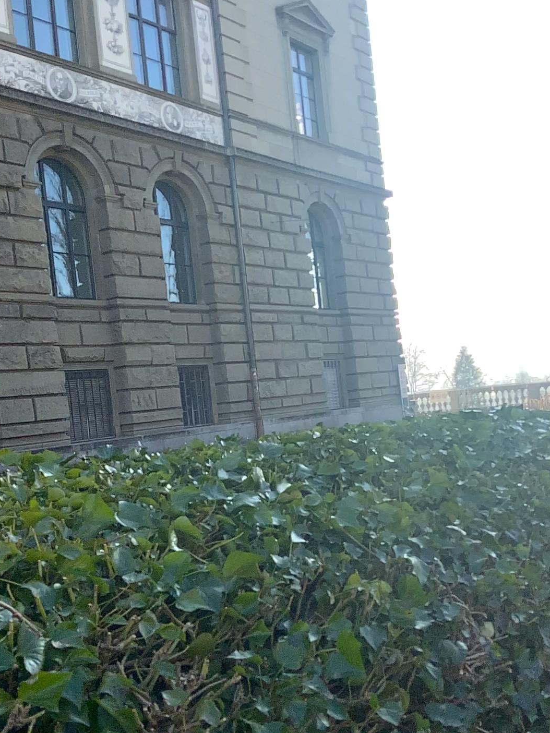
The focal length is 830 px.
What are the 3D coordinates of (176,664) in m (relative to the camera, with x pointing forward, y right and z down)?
(1.04, -0.12, 0.38)

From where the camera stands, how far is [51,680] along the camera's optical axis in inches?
34.6

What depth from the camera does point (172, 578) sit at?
44.3 inches

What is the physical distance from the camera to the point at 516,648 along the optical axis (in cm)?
157

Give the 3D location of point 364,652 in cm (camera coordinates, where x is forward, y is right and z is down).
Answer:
(133, 15, 47)

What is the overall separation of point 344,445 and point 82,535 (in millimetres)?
1141

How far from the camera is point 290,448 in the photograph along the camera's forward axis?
2041 millimetres

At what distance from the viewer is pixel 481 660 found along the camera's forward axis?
4.75 ft

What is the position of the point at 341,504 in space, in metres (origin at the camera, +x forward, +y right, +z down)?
(1.64, 0.13, 0.28)

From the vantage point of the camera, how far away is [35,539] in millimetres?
1071

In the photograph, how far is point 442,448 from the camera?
2.46 meters

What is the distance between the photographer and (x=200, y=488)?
1.47 meters

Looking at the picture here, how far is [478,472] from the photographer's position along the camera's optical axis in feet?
7.44

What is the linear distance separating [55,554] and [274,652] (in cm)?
32
